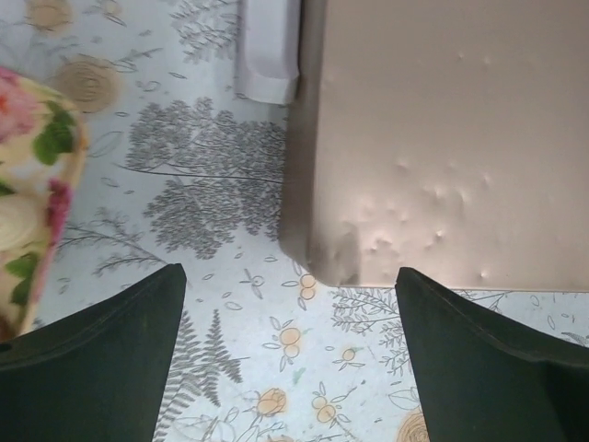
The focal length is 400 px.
Input: Estimate the camera's range to the point at (223, 397).
Output: 24.0 cm
Input: How far does the point at (468, 175) sit from the point at (340, 394)?
Output: 16.3 cm
Input: Identify whichever of the point at (51, 198) and the point at (374, 144) lies farther from the camera.
Output: the point at (51, 198)
Input: How far into the scene is the point at (190, 319), counting from the camera?
Output: 23.1 cm
Input: Can you tell how far the point at (468, 175) is from the camera?
Output: 18.9 cm
Input: Depth of the point at (340, 394) from the viewer?
Output: 25.9 cm
